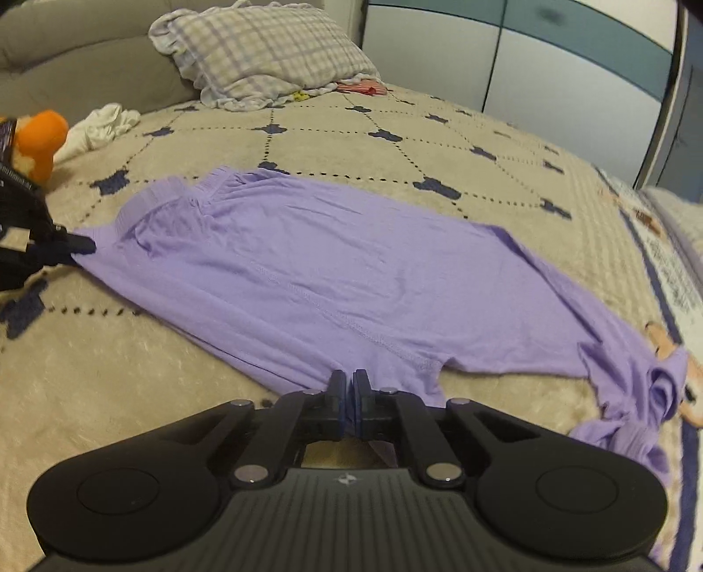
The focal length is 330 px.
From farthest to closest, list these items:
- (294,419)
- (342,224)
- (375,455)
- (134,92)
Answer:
(134,92) > (342,224) > (375,455) > (294,419)

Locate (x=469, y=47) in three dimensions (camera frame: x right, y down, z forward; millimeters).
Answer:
(617, -1258, 1195)

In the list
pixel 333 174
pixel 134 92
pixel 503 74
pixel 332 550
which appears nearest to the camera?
pixel 332 550

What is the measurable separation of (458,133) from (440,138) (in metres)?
0.108

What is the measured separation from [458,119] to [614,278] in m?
0.696

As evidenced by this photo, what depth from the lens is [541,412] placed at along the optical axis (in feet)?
0.548

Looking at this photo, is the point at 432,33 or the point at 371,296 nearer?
the point at 371,296

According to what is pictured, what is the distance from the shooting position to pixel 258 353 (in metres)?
0.170

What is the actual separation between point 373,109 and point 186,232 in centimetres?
65.6

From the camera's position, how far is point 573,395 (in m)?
0.177

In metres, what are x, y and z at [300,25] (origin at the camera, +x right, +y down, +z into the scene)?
(-0.135, -0.811, 0.714)

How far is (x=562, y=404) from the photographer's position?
17.2 cm

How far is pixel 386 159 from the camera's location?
43.0cm

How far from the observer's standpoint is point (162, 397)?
0.479 ft

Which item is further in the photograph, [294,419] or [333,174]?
[333,174]

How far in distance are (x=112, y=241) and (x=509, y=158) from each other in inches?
27.46

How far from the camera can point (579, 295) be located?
0.791 feet

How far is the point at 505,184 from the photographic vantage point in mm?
453

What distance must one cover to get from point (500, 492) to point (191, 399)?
0.149 m

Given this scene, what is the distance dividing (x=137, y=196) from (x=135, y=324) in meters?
0.125

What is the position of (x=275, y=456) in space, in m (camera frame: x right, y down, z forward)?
(-0.015, 0.033, 0.061)

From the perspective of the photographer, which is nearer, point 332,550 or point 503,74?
point 332,550

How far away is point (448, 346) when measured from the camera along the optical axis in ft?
0.629
